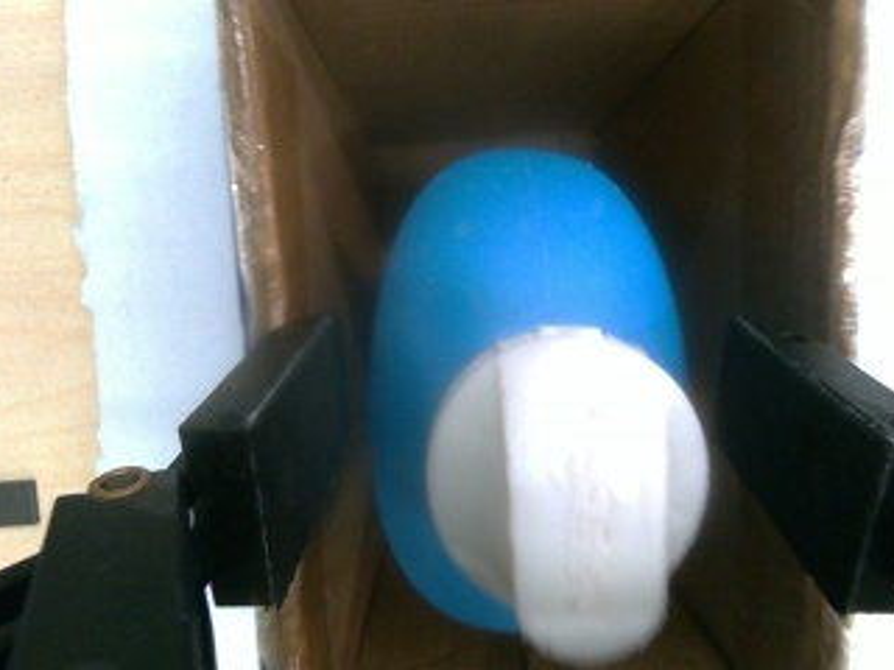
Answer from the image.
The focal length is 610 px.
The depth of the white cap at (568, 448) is 0.063 m.
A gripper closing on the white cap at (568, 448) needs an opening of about 0.031 m.
